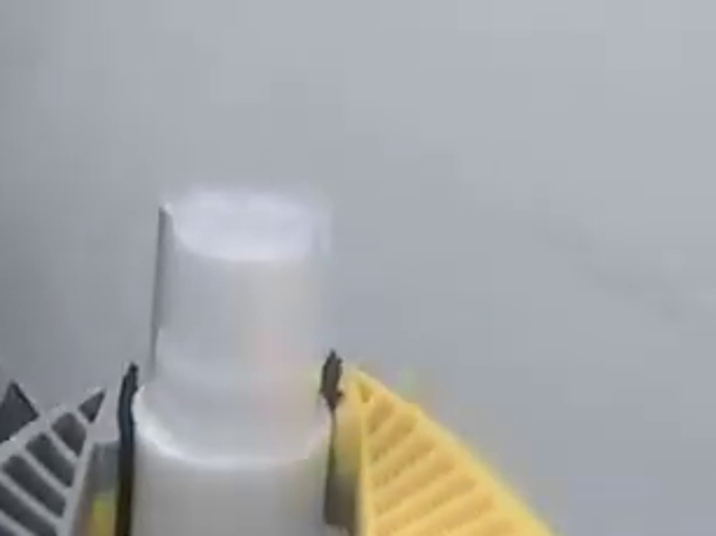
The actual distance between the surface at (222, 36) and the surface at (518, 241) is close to 0.304 meters.
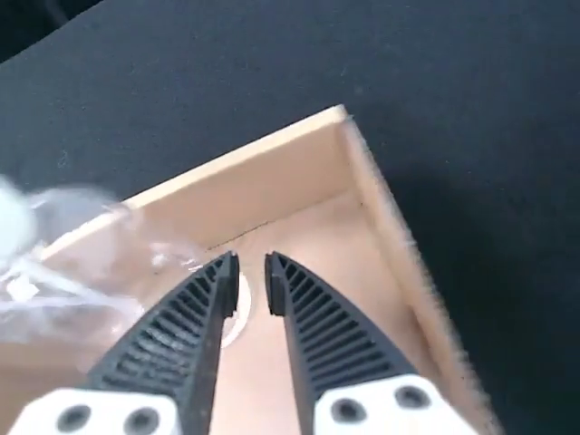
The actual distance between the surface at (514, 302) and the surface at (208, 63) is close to 0.189 meters.
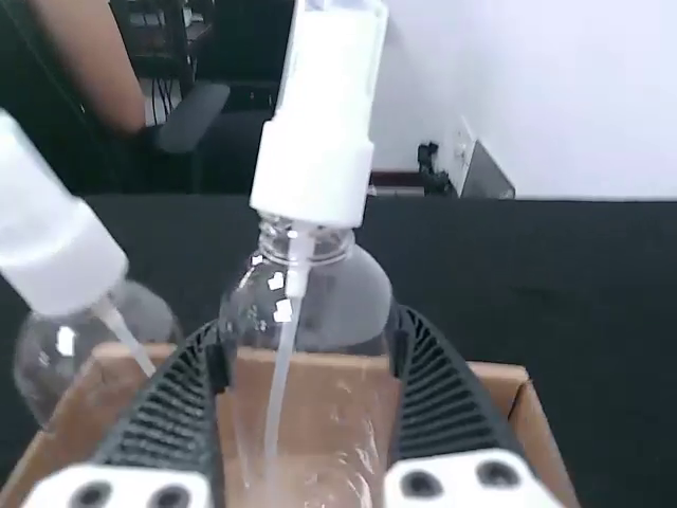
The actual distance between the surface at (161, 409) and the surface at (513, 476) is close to 0.064 meters.
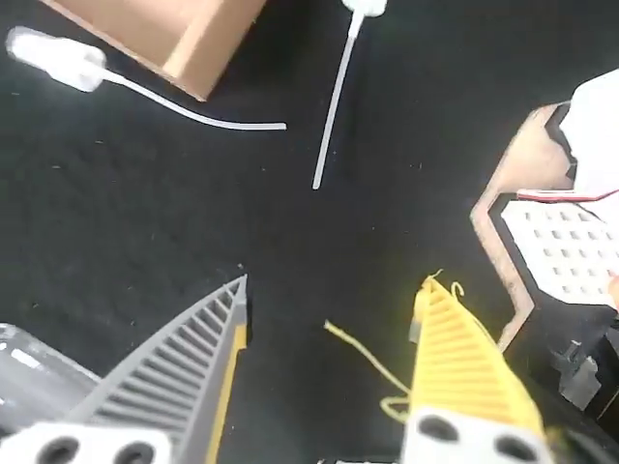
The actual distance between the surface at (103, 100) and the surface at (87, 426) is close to 0.227 meters.
